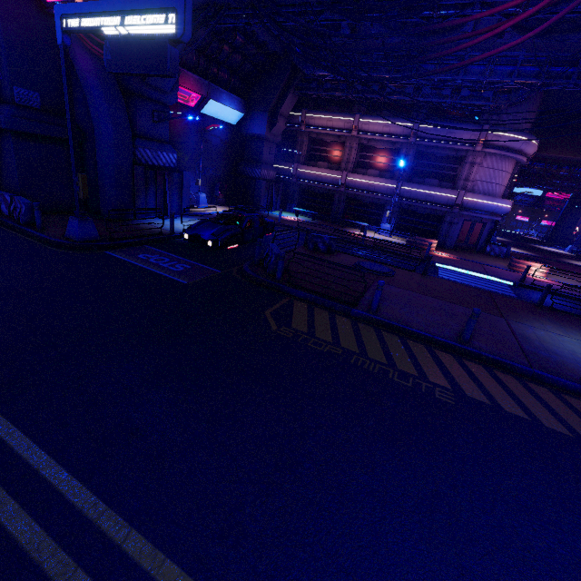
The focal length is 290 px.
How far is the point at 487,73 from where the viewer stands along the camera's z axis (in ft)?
50.7

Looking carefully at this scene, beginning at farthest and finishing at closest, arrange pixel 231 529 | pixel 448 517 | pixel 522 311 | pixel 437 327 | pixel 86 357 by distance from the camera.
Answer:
pixel 522 311, pixel 437 327, pixel 86 357, pixel 448 517, pixel 231 529

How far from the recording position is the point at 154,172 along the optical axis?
1641 centimetres

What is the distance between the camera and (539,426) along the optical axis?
5.95 metres

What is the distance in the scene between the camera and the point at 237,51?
2127 cm

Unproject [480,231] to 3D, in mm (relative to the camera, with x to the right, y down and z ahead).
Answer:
(16940, -5215, 25875)

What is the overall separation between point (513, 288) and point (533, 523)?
1606 cm

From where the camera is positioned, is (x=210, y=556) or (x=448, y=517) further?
(x=448, y=517)

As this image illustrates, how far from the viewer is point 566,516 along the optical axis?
4.21 m

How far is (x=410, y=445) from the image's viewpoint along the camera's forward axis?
16.2 feet

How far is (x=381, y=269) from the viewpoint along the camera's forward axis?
47.4ft

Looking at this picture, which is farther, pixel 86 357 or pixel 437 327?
pixel 437 327

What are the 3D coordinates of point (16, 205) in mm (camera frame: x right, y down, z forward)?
(-11549, -3582, 12258)

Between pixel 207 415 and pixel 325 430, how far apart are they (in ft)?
6.56

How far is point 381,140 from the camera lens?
25.4m

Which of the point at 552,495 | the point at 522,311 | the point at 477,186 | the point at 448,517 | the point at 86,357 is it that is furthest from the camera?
the point at 477,186

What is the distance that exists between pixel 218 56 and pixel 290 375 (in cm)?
2369

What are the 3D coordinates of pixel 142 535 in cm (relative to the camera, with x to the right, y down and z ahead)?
(-162, 268, 319)

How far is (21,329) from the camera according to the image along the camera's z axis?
6074 mm

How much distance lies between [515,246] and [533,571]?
139 feet

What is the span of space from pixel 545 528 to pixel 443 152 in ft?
86.1

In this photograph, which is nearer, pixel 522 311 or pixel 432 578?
pixel 432 578

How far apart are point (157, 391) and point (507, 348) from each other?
375 inches
